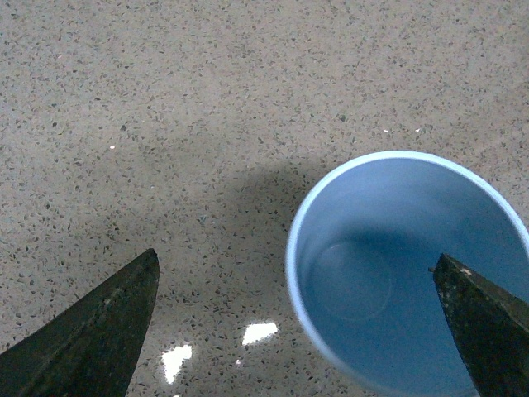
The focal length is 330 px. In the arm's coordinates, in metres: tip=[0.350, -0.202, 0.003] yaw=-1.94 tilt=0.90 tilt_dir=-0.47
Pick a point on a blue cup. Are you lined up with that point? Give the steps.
Blue cup: at (375, 322)
Going straight down, the gripper lands at: (293, 273)
Error right in the picture ~ 0.067 m
Error up in the picture ~ -0.012 m
Picture right, in the arm's axes = (cos(yaw), sin(yaw)) = (cos(-1.94), sin(-1.94)) = (-0.361, -0.933)
Picture up, in the arm's axes = (-sin(yaw), cos(yaw)) = (0.933, -0.361)
Move = error right * picture right + error up * picture up = 0.067 * (-0.361, -0.933) + (-0.012) * (0.933, -0.361) = (-0.035, -0.058) m
Goal = tip + move = (0.350, -0.202) + (-0.035, -0.058) = (0.315, -0.260) m
Distance to move = sqrt((-0.035)**2 + (-0.058)**2) = 0.068 m
Lined up (within 0.02 m)? 0.068 >= 0.02, so no
